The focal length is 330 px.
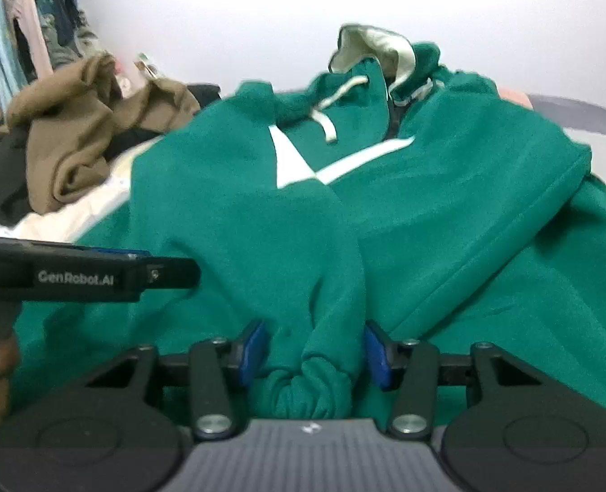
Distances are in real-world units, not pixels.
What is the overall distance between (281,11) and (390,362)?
5.480 ft

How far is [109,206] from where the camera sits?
1.360ft

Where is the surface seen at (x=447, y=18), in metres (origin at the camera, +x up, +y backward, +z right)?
(0.996, -1.087, 0.628)

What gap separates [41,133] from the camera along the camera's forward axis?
1.549 feet

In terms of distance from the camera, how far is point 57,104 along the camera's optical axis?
0.482m

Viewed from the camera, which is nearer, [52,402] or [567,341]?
[52,402]

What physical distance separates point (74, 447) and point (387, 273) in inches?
7.27

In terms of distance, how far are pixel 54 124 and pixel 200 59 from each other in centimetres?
134.3

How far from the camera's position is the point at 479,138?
273mm

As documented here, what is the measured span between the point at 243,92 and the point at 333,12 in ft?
4.070

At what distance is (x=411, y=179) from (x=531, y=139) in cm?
11.8

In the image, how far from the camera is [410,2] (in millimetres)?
1094

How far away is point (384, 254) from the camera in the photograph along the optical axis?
209 mm

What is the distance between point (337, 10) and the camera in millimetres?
1221

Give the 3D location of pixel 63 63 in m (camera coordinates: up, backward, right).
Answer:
(1.045, -1.305, -1.392)

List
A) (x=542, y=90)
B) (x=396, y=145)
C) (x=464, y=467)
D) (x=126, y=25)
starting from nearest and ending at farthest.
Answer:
1. (x=464, y=467)
2. (x=396, y=145)
3. (x=542, y=90)
4. (x=126, y=25)

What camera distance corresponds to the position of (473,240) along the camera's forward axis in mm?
182

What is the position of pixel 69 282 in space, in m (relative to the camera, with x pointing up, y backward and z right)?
(-0.017, -0.120, -0.105)

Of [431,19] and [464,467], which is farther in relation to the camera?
[431,19]

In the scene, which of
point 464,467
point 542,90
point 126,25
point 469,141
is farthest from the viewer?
point 126,25

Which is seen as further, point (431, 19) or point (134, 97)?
point (431, 19)

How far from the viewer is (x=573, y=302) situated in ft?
0.452

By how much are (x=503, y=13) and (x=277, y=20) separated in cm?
106.6
